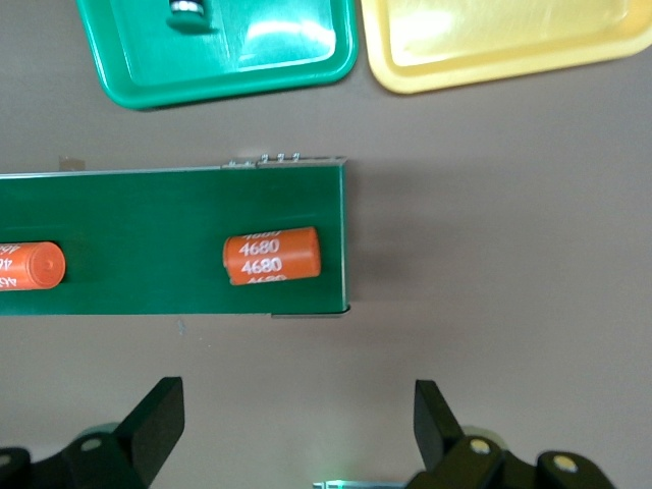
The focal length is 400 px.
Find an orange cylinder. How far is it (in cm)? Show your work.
Pixel: (277, 255)
Edge pixels: (223, 262), (319, 251)
Apparent size = √((319 - 223)² + (262 - 251)²) = 97 px
True size ≈ 8.9 cm
Distance from the camera = focal length · true size / apparent size = 400 · 8.9 / 97 = 36.7 cm
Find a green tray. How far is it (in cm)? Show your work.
Pixel: (141, 236)
Edge pixels: (57, 243), (345, 236)
Apparent size = √((345 - 57)² + (243 - 236)²) = 288 px
True size ≈ 28.6 cm
Distance from the camera = focal length · true size / apparent size = 400 · 28.6 / 288 = 39.7 cm
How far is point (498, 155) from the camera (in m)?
0.410
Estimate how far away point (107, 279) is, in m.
0.401
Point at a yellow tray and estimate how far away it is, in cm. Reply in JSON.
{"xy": [426, 45], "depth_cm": 37.7}
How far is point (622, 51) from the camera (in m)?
0.350
